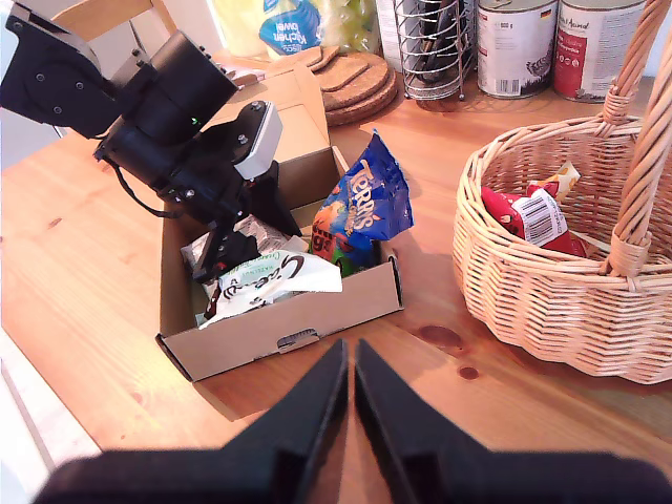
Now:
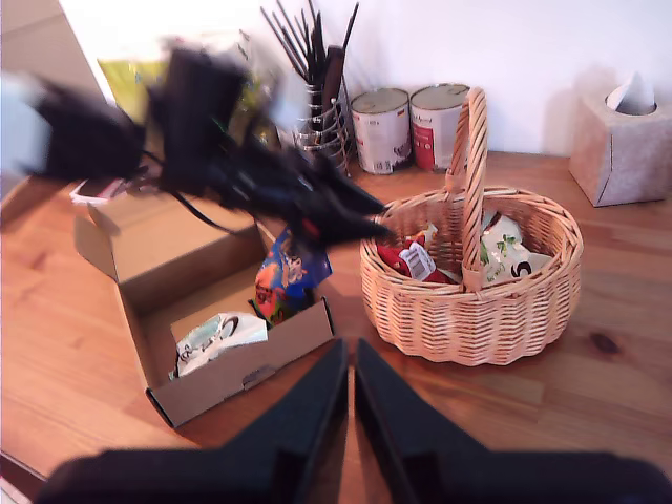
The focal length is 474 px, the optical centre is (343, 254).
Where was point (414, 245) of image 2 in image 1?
[539, 193]
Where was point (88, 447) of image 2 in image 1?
[114, 380]
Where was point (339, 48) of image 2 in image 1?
out of view
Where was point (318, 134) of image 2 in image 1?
[430, 40]
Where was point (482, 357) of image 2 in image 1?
[614, 368]
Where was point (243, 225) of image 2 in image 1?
[315, 147]
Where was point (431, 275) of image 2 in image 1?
[557, 240]
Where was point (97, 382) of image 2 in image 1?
[136, 305]
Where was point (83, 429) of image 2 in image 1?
[111, 356]
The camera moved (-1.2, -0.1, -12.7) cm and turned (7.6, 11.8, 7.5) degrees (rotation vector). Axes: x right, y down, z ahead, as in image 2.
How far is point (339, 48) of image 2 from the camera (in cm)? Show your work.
Match in image 1: out of view, so can't triangulate
Depth ≈ 76.4 cm
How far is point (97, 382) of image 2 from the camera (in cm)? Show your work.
Match in image 1: (136, 305)
Lens distortion: small
Without the rotation = (136, 305) rotated by (-7.6, -11.8, -7.5) degrees = (13, 419)
Parallax in x = 13 - 97 = -84 px
Pixels from centre = 13 - 343 = -330 px
Depth = (focal length * move right - pixels from centre * move ahead) / parallax = (474 * (-1.2) - (-330) * (-12.7)) / (-84) = (-568.8 - 4191) / (-84) = -4759.8 / (-84) = 56.7 cm
